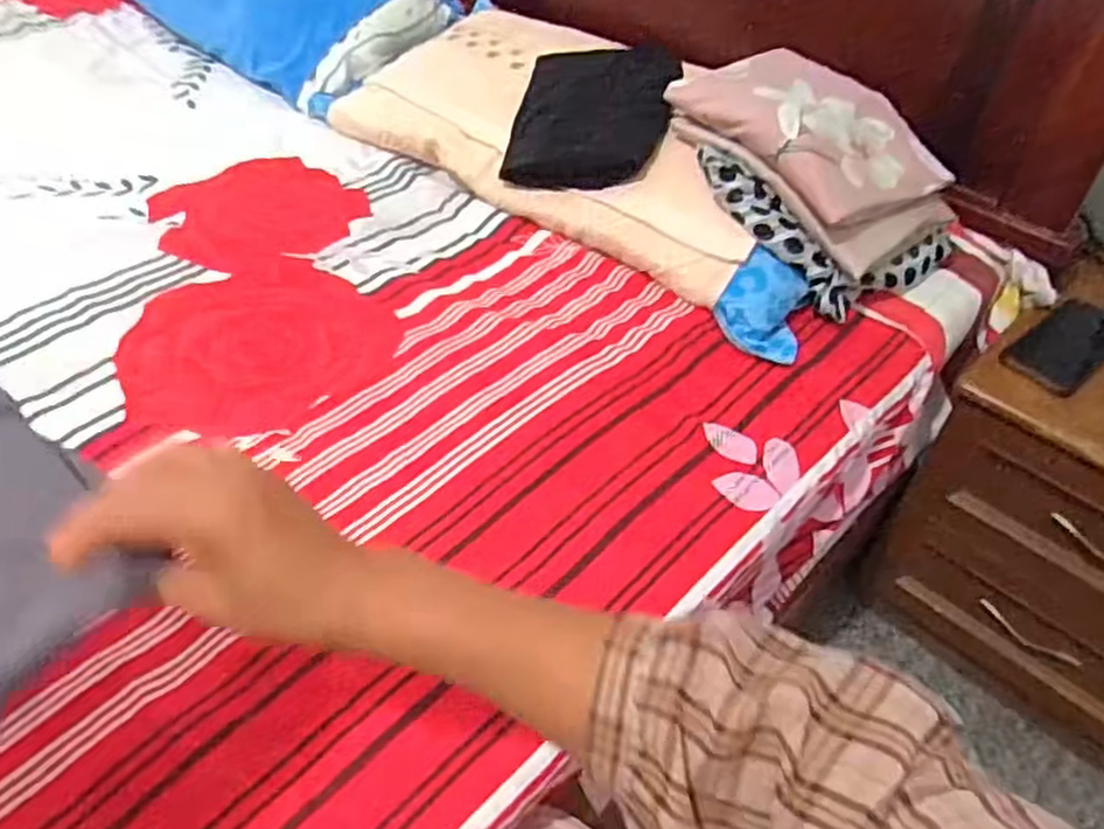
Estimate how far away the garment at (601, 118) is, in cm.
92.9
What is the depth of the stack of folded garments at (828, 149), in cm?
82.9
